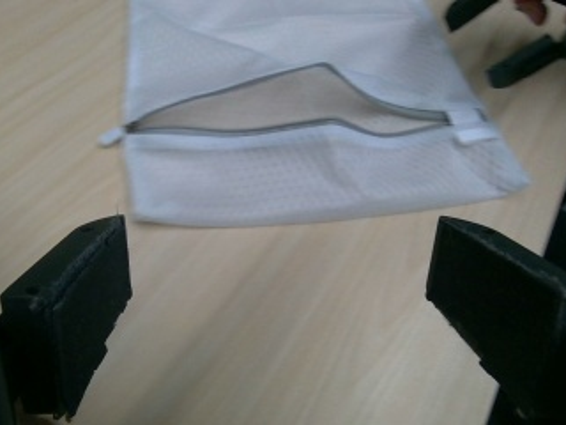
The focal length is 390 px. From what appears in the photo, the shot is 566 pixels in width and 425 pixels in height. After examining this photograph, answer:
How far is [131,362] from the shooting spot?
7.88 inches

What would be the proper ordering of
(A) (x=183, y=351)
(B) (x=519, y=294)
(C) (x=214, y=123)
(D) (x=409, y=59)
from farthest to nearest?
(D) (x=409, y=59) → (C) (x=214, y=123) → (A) (x=183, y=351) → (B) (x=519, y=294)

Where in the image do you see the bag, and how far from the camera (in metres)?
[313, 167], 0.270 metres

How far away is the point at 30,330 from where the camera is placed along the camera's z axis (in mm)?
57

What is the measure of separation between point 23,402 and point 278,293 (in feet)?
0.577

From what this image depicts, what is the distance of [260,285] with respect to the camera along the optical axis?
0.757 feet

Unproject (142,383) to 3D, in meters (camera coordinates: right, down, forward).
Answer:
(-0.075, 0.091, 0.196)

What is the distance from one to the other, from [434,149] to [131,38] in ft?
0.852

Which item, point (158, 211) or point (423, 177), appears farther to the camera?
point (423, 177)

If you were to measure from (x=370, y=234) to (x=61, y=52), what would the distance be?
280 mm

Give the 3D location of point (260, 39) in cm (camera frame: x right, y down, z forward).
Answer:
(-1.9, -14.7, 32.7)

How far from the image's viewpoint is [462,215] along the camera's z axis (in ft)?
0.906

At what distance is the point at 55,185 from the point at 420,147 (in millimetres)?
260

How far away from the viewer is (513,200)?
0.288 metres

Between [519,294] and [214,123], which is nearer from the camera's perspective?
[519,294]

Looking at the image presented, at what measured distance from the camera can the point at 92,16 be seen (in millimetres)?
318

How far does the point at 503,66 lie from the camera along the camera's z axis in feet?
0.932

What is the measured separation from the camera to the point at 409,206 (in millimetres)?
273
